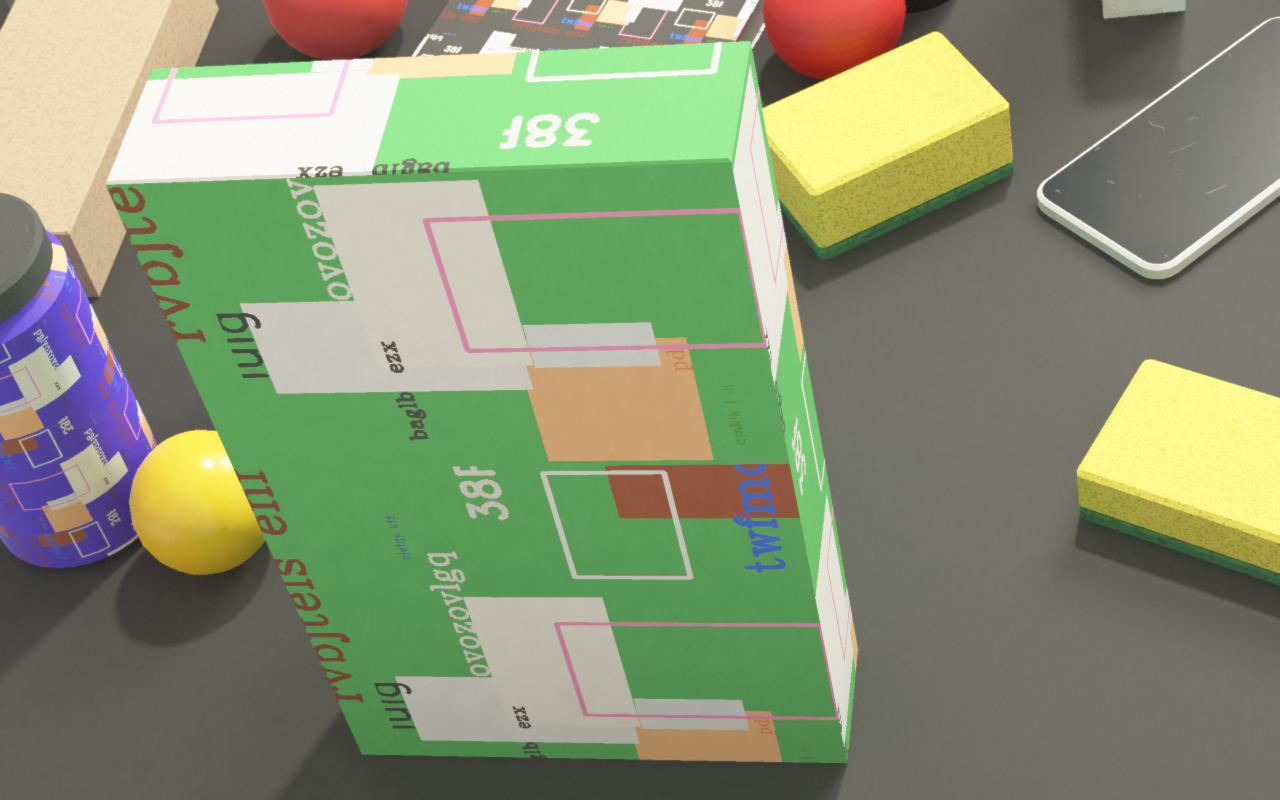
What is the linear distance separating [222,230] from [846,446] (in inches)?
13.26

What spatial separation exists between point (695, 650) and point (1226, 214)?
0.33m

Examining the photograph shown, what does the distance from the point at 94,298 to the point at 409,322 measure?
1.373ft

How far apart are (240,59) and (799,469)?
533 millimetres

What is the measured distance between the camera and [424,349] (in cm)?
72.1

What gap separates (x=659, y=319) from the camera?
69.8 centimetres

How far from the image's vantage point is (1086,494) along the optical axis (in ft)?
2.95

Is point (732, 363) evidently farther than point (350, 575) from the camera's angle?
No

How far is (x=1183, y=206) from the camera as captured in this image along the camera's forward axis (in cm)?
100.2

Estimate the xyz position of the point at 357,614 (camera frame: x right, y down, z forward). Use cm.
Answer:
(-9.6, 7.3, 82.8)

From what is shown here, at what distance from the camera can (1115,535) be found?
0.90 m

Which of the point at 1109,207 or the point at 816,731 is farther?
the point at 1109,207

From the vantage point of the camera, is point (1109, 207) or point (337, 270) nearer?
point (337, 270)

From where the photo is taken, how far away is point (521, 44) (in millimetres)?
1132

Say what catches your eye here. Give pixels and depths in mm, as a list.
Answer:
- box [512,392]: 730 mm
- ball [193,506]: 928 mm

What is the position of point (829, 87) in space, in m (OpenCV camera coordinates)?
(0.081, -0.134, 1.040)

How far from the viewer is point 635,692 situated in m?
0.84

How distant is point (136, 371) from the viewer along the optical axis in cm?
105.4
